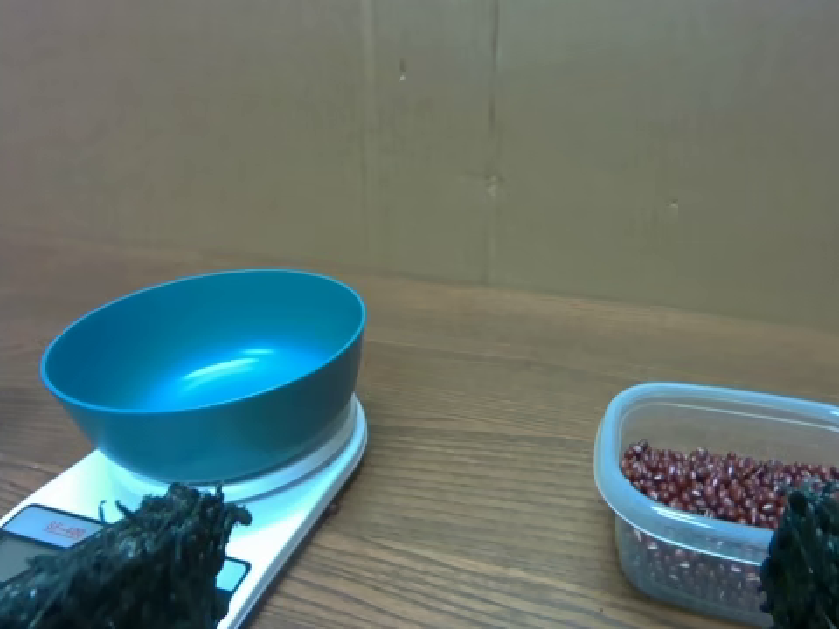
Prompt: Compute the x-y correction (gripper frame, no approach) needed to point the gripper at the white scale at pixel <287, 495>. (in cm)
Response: 12.3 centimeters left, 15.3 centimeters down

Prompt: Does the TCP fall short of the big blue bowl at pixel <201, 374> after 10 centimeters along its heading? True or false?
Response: True

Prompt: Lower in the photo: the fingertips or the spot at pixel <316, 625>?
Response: The spot at pixel <316, 625>

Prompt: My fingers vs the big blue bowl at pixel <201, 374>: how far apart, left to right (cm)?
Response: 21.0 centimeters left

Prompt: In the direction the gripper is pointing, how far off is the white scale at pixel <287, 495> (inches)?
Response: 6.8 inches

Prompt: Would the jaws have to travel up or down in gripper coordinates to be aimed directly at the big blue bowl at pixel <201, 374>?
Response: Down

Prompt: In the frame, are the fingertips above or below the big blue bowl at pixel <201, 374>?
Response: Below

